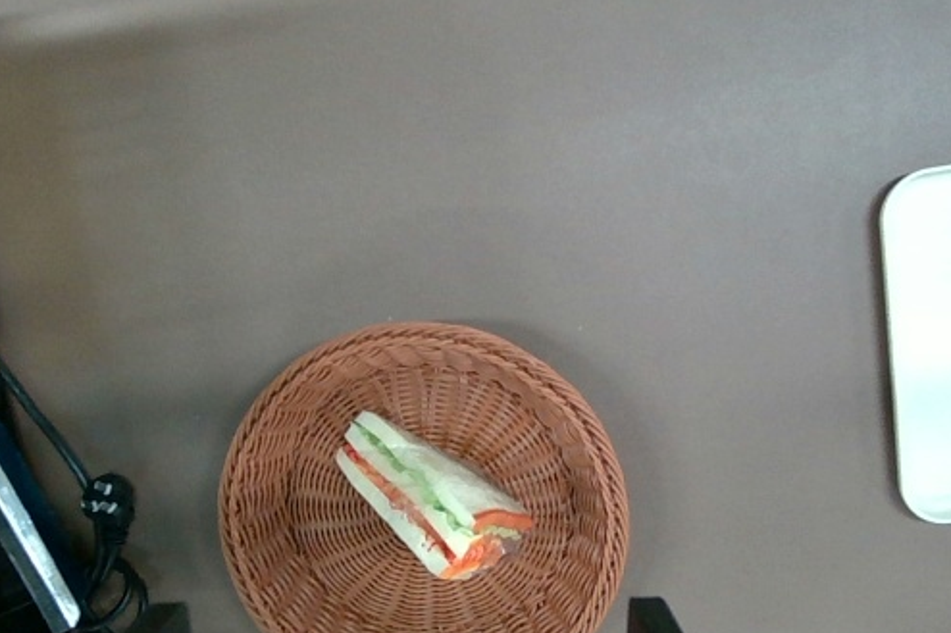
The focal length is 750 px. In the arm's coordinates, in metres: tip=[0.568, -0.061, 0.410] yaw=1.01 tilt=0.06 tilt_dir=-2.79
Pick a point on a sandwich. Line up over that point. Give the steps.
Sandwich: pixel (459, 524)
Going straight down, the gripper lands at: (508, 369)
Offset right in the picture ≈ -0.031 m
Offset up in the picture ≈ -0.093 m
Picture right, in the arm's axes = (cos(yaw), sin(yaw)) = (cos(1.01), sin(1.01)) = (0.532, 0.847)
Picture up, in the arm's axes = (-sin(yaw), cos(yaw)) = (-0.847, 0.532)
Move = offset right · picture right + offset up · picture up = -0.031 · (0.532, 0.847) + (-0.093) · (-0.847, 0.532) = (0.062, -0.076) m
Goal = tip + move = (0.568, -0.061) + (0.062, -0.076) = (0.630, -0.137) m
Length of the move = √(0.062² + (-0.076)²) = 0.098 m
Lined up to begin with (within 0.02 m)? 0.098 ≥ 0.02, so no
